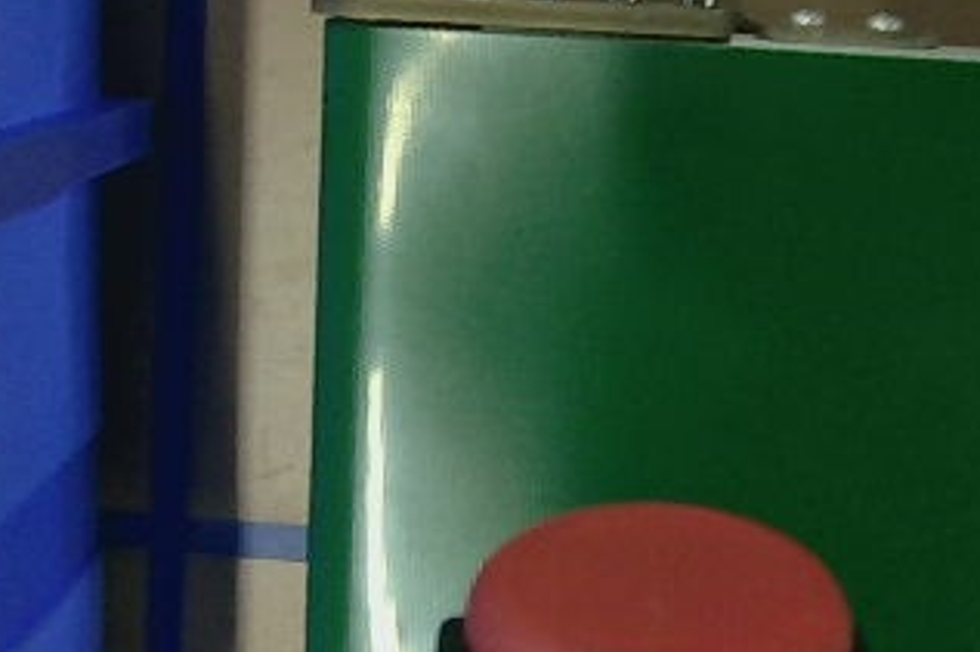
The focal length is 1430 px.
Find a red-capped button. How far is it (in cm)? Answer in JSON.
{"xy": [663, 622], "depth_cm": 14.2}
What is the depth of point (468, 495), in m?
0.293
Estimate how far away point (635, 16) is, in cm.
27.3
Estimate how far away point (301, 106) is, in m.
0.352
